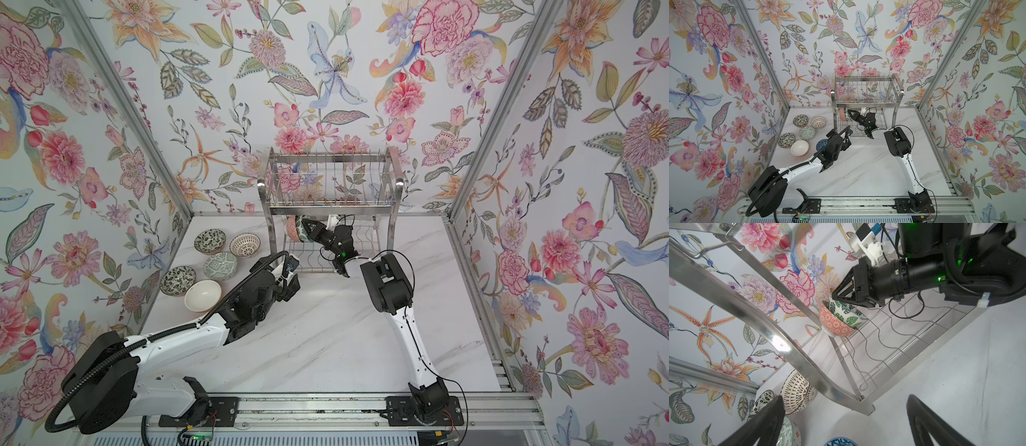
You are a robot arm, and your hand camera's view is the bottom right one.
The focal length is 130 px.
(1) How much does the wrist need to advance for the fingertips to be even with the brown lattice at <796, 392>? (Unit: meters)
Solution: 0.196 meters
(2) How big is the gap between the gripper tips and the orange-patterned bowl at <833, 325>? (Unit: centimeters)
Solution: 21.3 centimeters
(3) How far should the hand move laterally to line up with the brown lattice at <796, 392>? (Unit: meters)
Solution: 0.143 meters left
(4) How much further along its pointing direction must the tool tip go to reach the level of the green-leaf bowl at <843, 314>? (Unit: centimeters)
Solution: 21.4 centimeters
